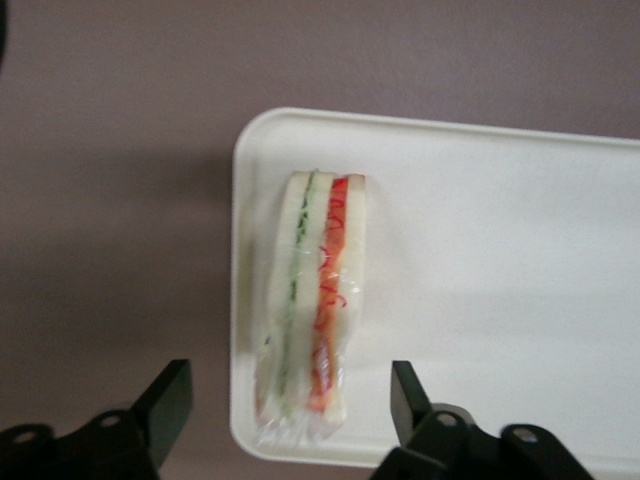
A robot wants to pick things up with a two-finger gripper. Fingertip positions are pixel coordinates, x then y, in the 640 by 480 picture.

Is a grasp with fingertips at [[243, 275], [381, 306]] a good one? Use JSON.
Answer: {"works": true}

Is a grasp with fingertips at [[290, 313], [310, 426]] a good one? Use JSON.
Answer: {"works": false, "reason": "slips"}

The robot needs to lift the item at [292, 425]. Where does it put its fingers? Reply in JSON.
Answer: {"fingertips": [[248, 288], [377, 306]]}

